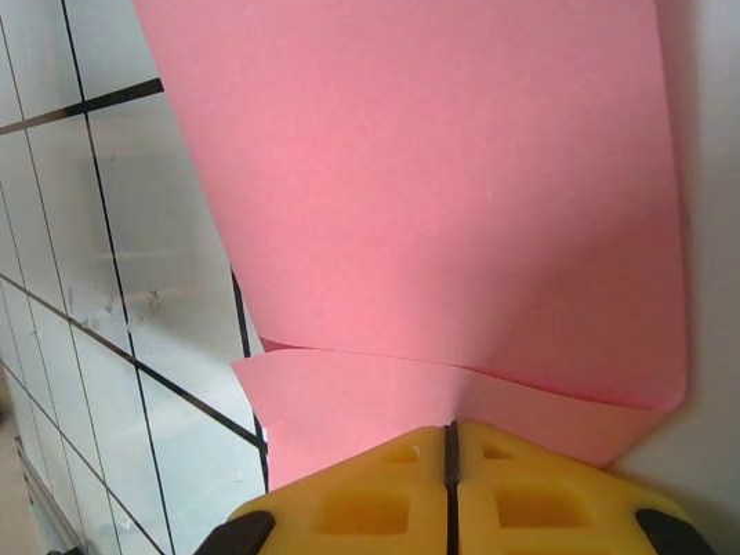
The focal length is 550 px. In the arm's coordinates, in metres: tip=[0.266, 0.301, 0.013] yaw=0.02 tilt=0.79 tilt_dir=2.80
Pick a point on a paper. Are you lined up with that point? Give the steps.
Paper: at (419, 101)
Spot straight below the gripper: (462, 448)
Error right in the image ≈ -0.003 m
Error up in the image ≈ 0.058 m
Image right, in the arm's axes = (cos(yaw), sin(yaw)) = (cos(0.02), sin(0.02)) = (1.000, 0.020)
Image up, in the arm's axes = (-sin(yaw), cos(yaw)) = (-0.020, 1.000)
Move = error right * image right + error up * image up = -0.003 * (1.000, 0.020) + 0.058 * (-0.020, 1.000) = (-0.004, 0.058) m
New position = tip + move = (0.266, 0.301) + (-0.004, 0.058) = (0.262, 0.359) m
Length of the move = sqrt((-0.004)^2 + 0.058^2) = 0.058 m
Lined up (within 0.02 m)? 0.058 >= 0.02, so no
